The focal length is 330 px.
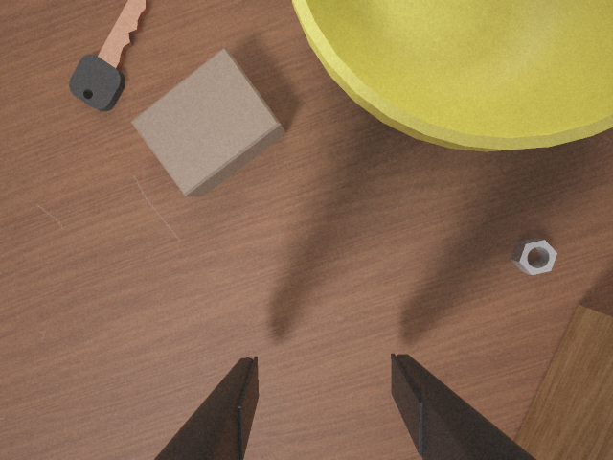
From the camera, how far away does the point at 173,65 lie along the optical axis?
0.138 m

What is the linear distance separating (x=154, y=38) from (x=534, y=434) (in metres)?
0.226

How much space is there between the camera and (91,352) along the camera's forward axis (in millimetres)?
151

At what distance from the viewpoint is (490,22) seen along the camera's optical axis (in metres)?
0.127

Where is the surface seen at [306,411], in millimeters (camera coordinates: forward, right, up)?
(149, 0, -81)

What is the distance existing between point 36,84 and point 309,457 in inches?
7.95

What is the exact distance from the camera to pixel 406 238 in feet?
0.458

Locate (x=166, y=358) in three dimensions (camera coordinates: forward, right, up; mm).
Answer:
(150, -63, -58)

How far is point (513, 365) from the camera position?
0.467ft

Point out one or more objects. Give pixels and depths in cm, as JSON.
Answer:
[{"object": "key", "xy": [108, 61], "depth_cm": 13.6}, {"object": "block", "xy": [209, 126], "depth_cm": 12.0}, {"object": "nut", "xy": [542, 258], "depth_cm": 13.5}]

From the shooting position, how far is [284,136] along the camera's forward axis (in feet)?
0.454

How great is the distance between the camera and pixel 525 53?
0.125 m

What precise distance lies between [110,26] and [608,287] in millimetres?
233

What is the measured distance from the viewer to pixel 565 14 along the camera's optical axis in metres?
0.119

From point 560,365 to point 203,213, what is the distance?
0.161 metres
